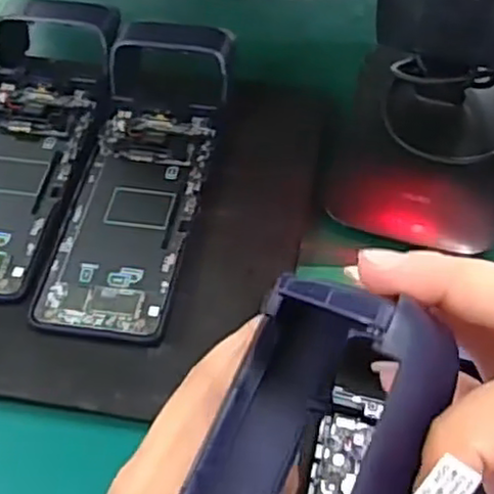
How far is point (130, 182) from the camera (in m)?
0.417
